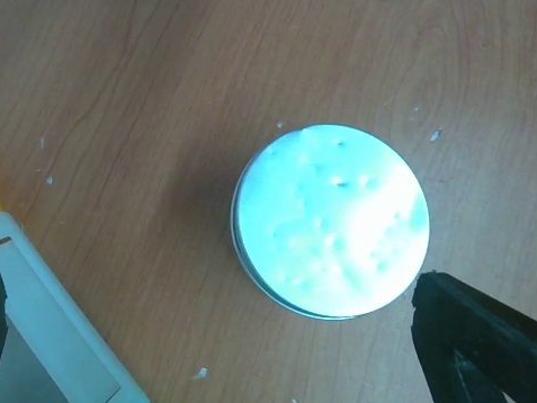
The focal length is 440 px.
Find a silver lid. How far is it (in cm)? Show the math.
Pixel: (331, 209)
Edges: (232, 221), (428, 221)
Size in the image = 428 − 232 = 196 px
True size ≈ 8.3 cm
Depth = focal length × true size / size in the image = 440 × 8.3 / 196 = 18.6 cm
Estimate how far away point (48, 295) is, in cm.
20.9
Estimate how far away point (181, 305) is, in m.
0.241
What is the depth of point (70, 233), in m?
0.252
